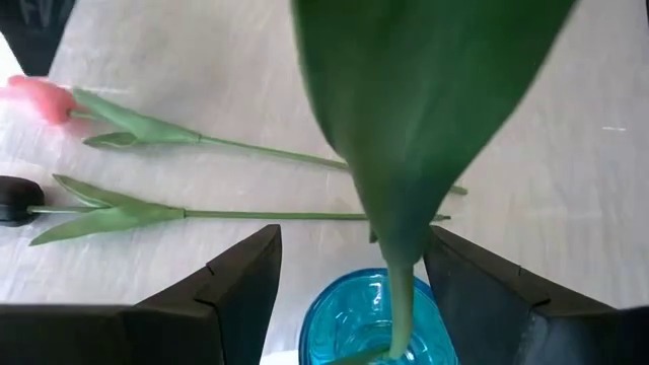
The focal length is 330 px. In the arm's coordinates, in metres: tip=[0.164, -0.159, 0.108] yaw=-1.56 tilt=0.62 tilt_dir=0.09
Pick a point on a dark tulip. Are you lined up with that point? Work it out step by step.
Dark tulip: at (21, 192)
Where the gripper would land if lowered vertically: (351, 258)
Offset right in the picture ≈ -0.238 m
Offset up in the picture ≈ 0.046 m
Picture right, in the arm's axes = (cos(yaw), sin(yaw)) = (cos(-1.56), sin(-1.56)) = (0.011, -1.000)
Picture up, in the arm's axes = (-sin(yaw), cos(yaw)) = (1.000, 0.011)
Move = offset right · picture right + offset up · picture up = -0.238 · (0.011, -1.000) + 0.046 · (1.000, 0.011) = (0.043, 0.239) m
Target = tip + move = (0.164, -0.159) + (0.043, 0.239) = (0.207, 0.080) m
Length of the move = √(0.043² + 0.239²) = 0.243 m
Lined up (within 0.02 m)? 0.243 ≥ 0.02, so no
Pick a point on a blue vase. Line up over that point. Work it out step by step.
Blue vase: at (352, 314)
Where the gripper would land if lowered vertically: (351, 258)
Offset right in the picture ≈ 0.000 m
Offset up in the picture ≈ -0.034 m
Picture right, in the arm's axes = (cos(yaw), sin(yaw)) = (cos(-1.56), sin(-1.56)) = (0.011, -1.000)
Picture up, in the arm's axes = (-sin(yaw), cos(yaw)) = (1.000, 0.011)
Move = offset right · picture right + offset up · picture up = 0.000 · (0.011, -1.000) + (-0.034) · (1.000, 0.011) = (-0.034, 0.000) m
Target = tip + move = (0.164, -0.159) + (-0.034, 0.000) = (0.130, -0.159) m
Length of the move = √((-0.034)² + 0.000²) = 0.034 m
Already lined up (within 0.02 m)? 0.034 ≥ 0.02, so no
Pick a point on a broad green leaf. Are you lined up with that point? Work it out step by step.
Broad green leaf: at (118, 140)
Where the gripper would land if lowered vertically: (351, 258)
Offset right in the picture ≈ -0.174 m
Offset up in the picture ≈ 0.086 m
Picture right, in the arm's axes = (cos(yaw), sin(yaw)) = (cos(-1.56), sin(-1.56)) = (0.011, -1.000)
Picture up, in the arm's axes = (-sin(yaw), cos(yaw)) = (1.000, 0.011)
Move = offset right · picture right + offset up · picture up = -0.174 · (0.011, -1.000) + 0.086 · (1.000, 0.011) = (0.084, 0.175) m
Target = tip + move = (0.164, -0.159) + (0.084, 0.175) = (0.248, 0.016) m
Length of the move = √(0.084² + 0.175²) = 0.194 m
Lined up (within 0.02 m)? 0.194 ≥ 0.02, so no
